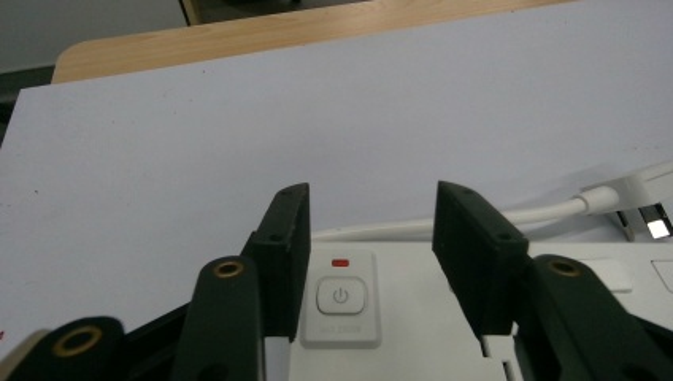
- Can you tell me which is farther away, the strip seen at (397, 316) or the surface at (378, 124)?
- It would be the surface at (378, 124).
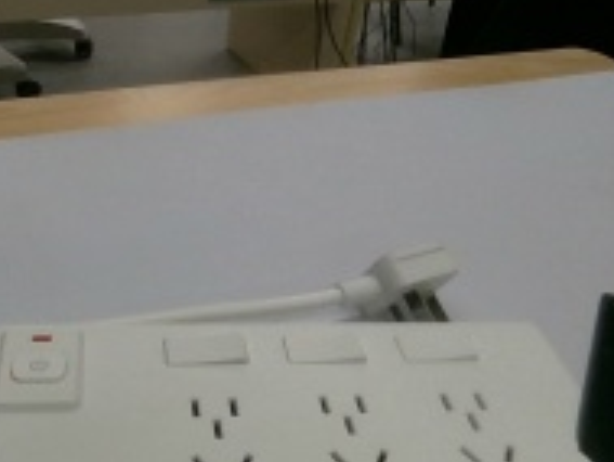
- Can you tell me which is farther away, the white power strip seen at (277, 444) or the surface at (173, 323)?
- It would be the surface at (173, 323).
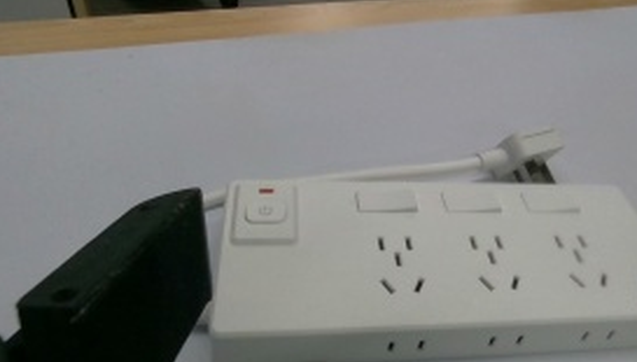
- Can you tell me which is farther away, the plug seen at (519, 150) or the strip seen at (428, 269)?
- It would be the plug.
